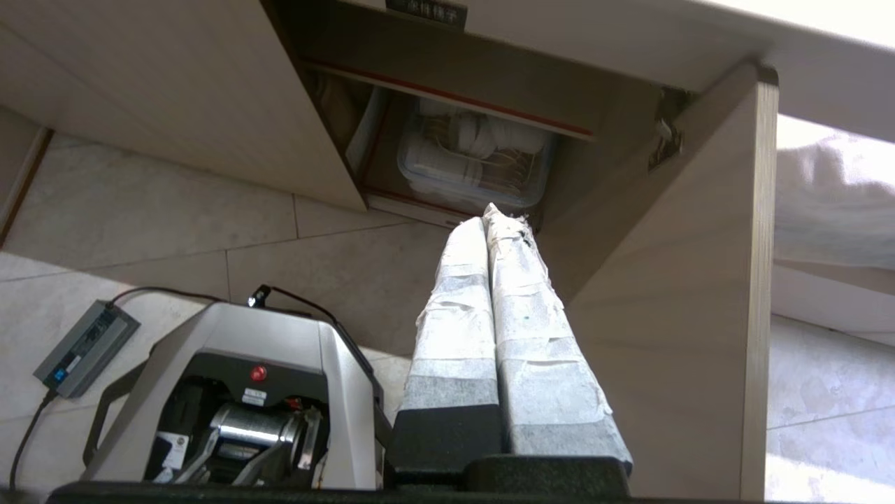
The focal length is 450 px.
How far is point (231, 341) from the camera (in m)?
0.898
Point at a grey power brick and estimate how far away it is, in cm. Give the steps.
Position in the image: (84, 346)
Endpoints: (67, 333), (105, 367)
Size in pixels = sqrt((105 - 67)^2 + (367 - 333)^2) = 51 px
Physical size: about 11.3 cm
Depth = focal length * physical size / size in pixels = 450 * 11.3 / 51 = 99.7 cm
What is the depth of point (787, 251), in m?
0.809
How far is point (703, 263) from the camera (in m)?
0.358
